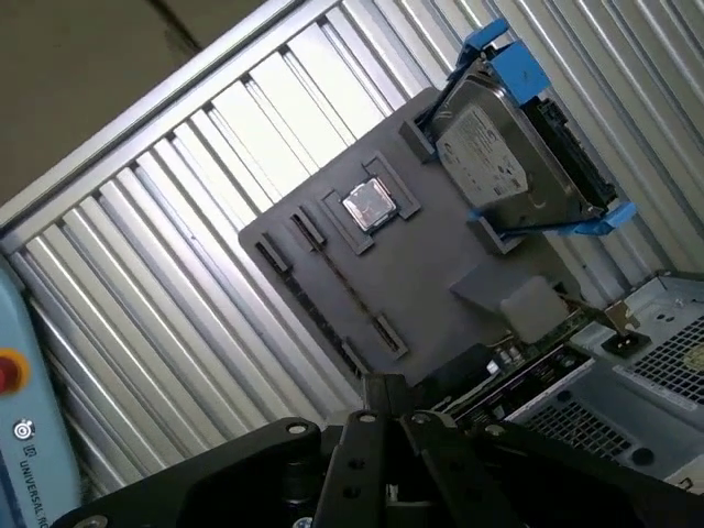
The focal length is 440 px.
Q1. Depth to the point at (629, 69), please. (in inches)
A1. About 14.0 in

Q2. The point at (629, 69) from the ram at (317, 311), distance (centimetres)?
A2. About 32.8 cm

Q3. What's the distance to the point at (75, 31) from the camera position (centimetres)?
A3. About 97.3 cm

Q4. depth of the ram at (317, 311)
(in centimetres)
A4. About 36.1 cm

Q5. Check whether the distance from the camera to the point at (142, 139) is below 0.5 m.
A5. Yes

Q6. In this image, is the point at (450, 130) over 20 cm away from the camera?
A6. Yes

